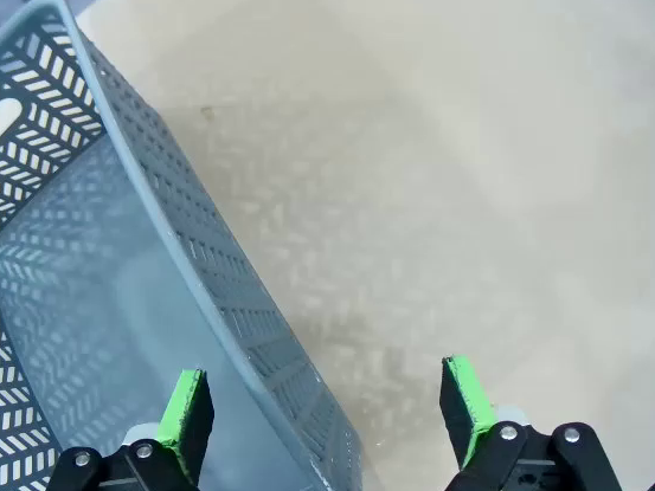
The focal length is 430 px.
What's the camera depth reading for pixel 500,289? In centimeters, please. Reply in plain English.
In this image, the depth of pixel 500,289 is roughly 24 centimeters.
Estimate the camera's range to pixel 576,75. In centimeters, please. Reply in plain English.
The picture puts pixel 576,75 at a depth of 25 centimeters.
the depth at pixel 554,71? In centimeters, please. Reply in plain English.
The camera sees pixel 554,71 at a depth of 25 centimeters.
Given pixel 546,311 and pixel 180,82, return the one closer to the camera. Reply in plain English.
Of pixel 546,311 and pixel 180,82, the shallower in depth is pixel 546,311.
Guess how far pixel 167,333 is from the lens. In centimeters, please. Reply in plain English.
Pixel 167,333 appears at a camera distance of 26 centimeters.
